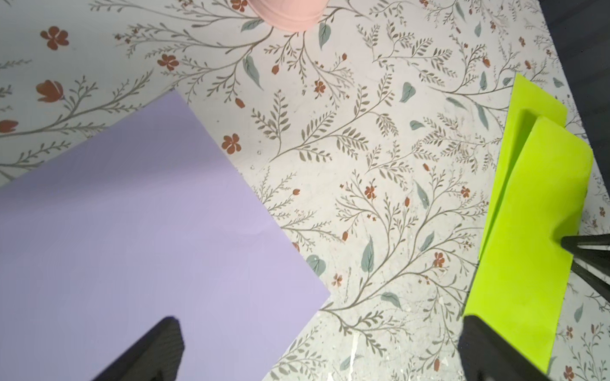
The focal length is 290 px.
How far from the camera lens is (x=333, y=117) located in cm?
29.2

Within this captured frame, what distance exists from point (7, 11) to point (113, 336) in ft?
0.742

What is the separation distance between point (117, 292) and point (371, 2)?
0.373 m

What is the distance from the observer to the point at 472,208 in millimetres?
345

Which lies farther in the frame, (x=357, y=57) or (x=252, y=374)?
(x=357, y=57)

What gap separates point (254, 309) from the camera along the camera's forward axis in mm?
240

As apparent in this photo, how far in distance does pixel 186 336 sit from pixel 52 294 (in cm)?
8.7

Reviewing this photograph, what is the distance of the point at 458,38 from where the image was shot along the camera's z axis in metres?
0.386

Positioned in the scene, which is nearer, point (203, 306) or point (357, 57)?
point (203, 306)

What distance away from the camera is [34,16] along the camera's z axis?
0.211 meters

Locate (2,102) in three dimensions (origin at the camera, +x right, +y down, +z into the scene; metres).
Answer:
(-0.203, -0.057, 0.200)

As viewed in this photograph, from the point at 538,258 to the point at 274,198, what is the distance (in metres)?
0.357

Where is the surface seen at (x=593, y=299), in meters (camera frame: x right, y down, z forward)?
(0.409, 0.143, 0.402)

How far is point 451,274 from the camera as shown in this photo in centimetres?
31.8

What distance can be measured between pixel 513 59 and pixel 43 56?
57.2cm

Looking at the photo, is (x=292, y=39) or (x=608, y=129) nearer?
(x=292, y=39)

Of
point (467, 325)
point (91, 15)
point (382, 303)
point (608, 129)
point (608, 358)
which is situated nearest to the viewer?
point (467, 325)

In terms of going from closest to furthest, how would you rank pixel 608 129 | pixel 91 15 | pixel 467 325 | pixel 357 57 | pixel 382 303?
pixel 467 325, pixel 91 15, pixel 382 303, pixel 357 57, pixel 608 129

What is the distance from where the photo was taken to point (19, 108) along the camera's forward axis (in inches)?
7.97

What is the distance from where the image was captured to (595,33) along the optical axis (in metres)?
0.473

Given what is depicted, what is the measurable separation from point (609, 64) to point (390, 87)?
47.0cm

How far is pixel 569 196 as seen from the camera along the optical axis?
404 mm

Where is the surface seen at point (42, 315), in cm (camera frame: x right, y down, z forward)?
(-16.4, 7.2, 19.6)
